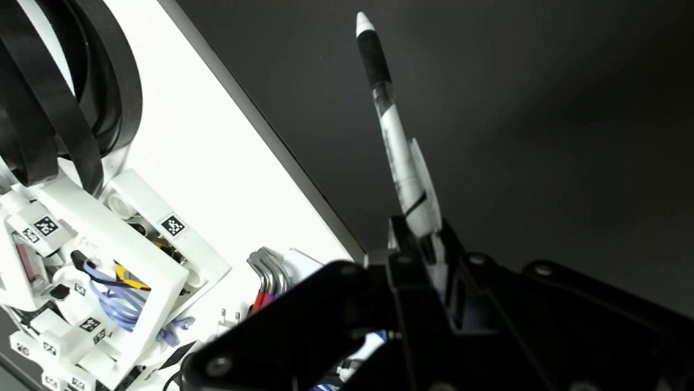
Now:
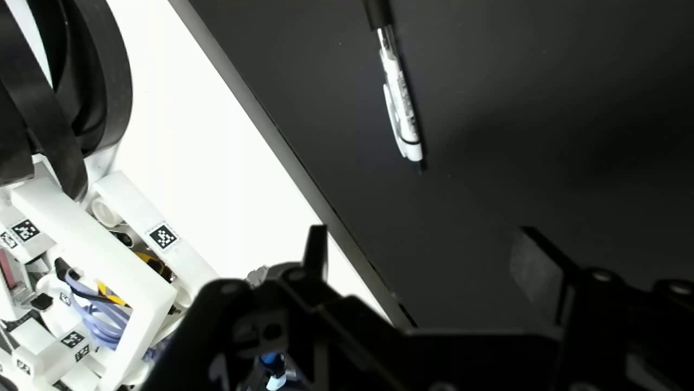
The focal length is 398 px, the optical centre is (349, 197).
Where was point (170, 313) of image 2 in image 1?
[181, 293]
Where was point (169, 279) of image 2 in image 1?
[180, 262]
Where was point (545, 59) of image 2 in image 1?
[482, 68]
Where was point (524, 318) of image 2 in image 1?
hidden
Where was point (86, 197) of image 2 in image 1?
[103, 193]
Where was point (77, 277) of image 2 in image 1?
[94, 266]
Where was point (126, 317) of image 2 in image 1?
[141, 299]
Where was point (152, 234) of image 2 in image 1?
[163, 224]
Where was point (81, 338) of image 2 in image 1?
[98, 323]
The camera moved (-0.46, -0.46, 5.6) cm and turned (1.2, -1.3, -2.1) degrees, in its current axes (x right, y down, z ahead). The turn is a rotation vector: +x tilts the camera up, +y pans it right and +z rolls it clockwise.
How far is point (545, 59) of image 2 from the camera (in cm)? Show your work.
Match in image 1: (482, 68)
Lens distortion: small
Without the rotation = (482, 68) rotated by (-1.2, 1.3, 2.1) degrees = (496, 81)
Parallax in x = 496 - 545 = -49 px
Pixels from centre = 496 - 349 = 147 px
Depth = (focal length * move right - pixels from centre * move ahead) / parallax = (398 * (-0.46) - 147 * 5.6) / (-49) = (-183.08 - 823.2) / (-49) = -1006.28 / (-49) = 20.5 cm
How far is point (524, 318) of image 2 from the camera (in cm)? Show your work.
Match in image 1: hidden, so can't triangulate
Depth ~ 28.0 cm
